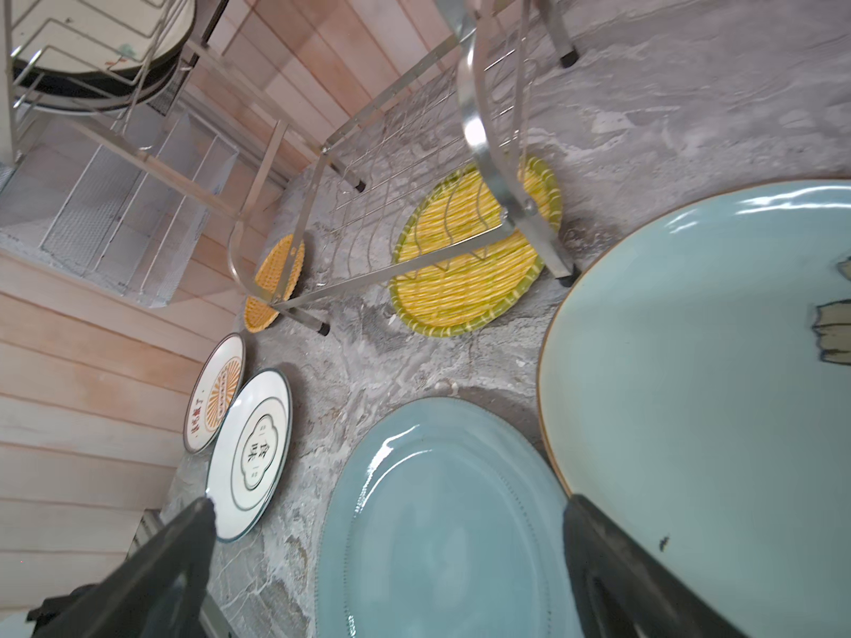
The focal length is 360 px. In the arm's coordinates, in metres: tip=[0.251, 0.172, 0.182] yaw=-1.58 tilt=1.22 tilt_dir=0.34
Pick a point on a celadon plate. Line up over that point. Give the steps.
Celadon plate: pixel (729, 391)
Going straight down, the gripper lands at: (597, 547)
Error right in the image ~ 0.084 m
Error up in the image ~ 0.060 m
Image right, in the arm's axes = (cos(yaw), sin(yaw)) = (cos(-1.58), sin(-1.58)) = (-0.009, -1.000)
Image up, in the arm's axes = (-sin(yaw), cos(yaw)) = (1.000, -0.009)
Move = error right * image right + error up * image up = 0.084 * (-0.009, -1.000) + 0.060 * (1.000, -0.009) = (0.059, -0.085) m
Goal = tip + move = (0.251, 0.172) + (0.059, -0.085) = (0.310, 0.087) m
Distance to move = sqrt(0.059**2 + (-0.085)**2) = 0.103 m
Lined up before moving (within 0.02 m)? 0.103 >= 0.02, so no
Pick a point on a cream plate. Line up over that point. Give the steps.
Cream plate: pixel (247, 461)
Going straight down, the gripper lands at: (597, 547)
Error right in the image ~ -0.402 m
Error up in the image ~ 0.112 m
Image right, in the arm's axes = (cos(yaw), sin(yaw)) = (cos(-1.58), sin(-1.58)) = (-0.009, -1.000)
Image up, in the arm's axes = (-sin(yaw), cos(yaw)) = (1.000, -0.009)
Move = error right * image right + error up * image up = -0.402 * (-0.009, -1.000) + 0.112 * (1.000, -0.009) = (0.116, 0.401) m
Goal = tip + move = (0.251, 0.172) + (0.116, 0.401) = (0.367, 0.573) m
Distance to move = sqrt(0.116**2 + 0.401**2) = 0.417 m
Lined up before moving (within 0.02 m)? 0.417 >= 0.02, so no
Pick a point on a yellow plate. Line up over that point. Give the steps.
Yellow plate: pixel (449, 297)
Going straight down, the gripper lands at: (597, 547)
Error right in the image ~ -0.062 m
Error up in the image ~ 0.186 m
Image right, in the arm's axes = (cos(yaw), sin(yaw)) = (cos(-1.58), sin(-1.58)) = (-0.009, -1.000)
Image up, in the arm's axes = (-sin(yaw), cos(yaw)) = (1.000, -0.009)
Move = error right * image right + error up * image up = -0.062 * (-0.009, -1.000) + 0.186 * (1.000, -0.009) = (0.187, 0.060) m
Goal = tip + move = (0.251, 0.172) + (0.187, 0.060) = (0.438, 0.232) m
Distance to move = sqrt(0.187**2 + 0.060**2) = 0.196 m
Lined up before moving (within 0.02 m)? 0.196 >= 0.02, so no
